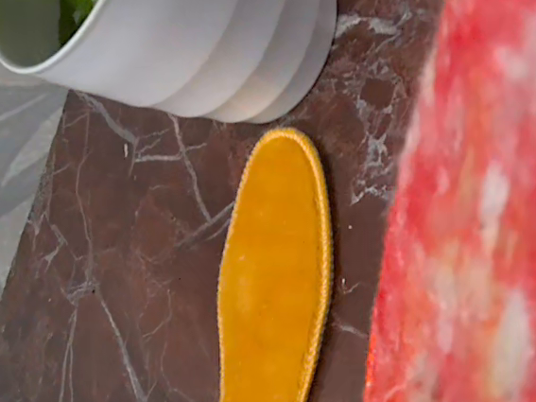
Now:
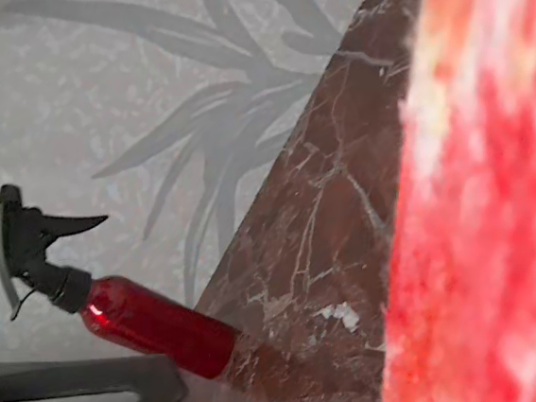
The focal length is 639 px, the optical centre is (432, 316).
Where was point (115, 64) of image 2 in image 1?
out of view
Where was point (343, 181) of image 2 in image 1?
[97, 307]
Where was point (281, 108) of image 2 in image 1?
[23, 136]
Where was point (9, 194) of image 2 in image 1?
out of view
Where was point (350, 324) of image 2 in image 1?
out of view
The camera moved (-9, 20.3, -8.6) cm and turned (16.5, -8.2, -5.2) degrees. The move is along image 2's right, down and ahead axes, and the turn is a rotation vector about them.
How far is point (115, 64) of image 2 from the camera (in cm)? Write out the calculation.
Same point in image 1: out of view, so can't triangulate
Estimated depth ≈ 58.7 cm
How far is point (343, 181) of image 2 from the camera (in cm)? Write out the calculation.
Same point in image 1: (97, 307)
Lens distortion: small, but non-square pixels can throw off triangulation
Estimated depth ≈ 51.9 cm
